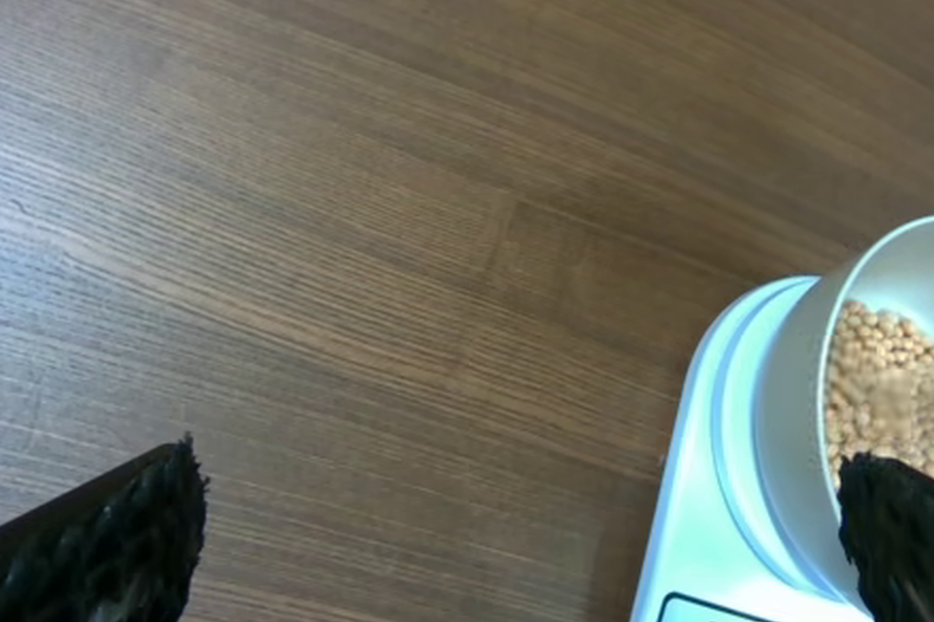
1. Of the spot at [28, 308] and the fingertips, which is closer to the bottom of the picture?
the fingertips
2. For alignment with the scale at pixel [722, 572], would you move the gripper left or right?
right
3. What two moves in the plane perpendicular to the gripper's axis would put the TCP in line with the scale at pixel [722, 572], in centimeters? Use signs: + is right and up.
[7.7, -17.5]
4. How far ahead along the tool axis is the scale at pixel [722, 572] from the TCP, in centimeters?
12.5
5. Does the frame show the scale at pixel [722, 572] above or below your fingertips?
below
